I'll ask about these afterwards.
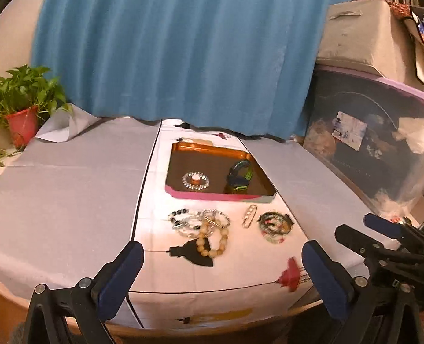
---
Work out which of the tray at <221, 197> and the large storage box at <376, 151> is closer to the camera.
tray

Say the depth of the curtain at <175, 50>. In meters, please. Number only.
0.61

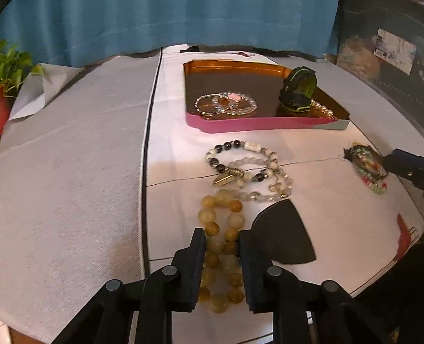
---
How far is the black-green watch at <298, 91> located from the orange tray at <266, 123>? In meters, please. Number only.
0.09

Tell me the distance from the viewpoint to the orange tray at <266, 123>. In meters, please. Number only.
0.21

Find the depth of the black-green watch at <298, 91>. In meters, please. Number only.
0.23

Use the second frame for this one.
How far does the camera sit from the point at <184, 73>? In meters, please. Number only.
0.33

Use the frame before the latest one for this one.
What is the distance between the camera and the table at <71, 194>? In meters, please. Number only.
0.31

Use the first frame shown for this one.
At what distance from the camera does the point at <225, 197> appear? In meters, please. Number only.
0.38

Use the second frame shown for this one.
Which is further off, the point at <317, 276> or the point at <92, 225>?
point at <92, 225>

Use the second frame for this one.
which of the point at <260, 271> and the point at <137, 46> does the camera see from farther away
point at <137, 46>

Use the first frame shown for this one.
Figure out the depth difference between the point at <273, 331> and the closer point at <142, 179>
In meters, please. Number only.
0.12

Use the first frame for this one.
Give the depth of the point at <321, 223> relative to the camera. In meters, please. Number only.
0.37

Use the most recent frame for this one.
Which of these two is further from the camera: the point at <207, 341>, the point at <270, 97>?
point at <270, 97>

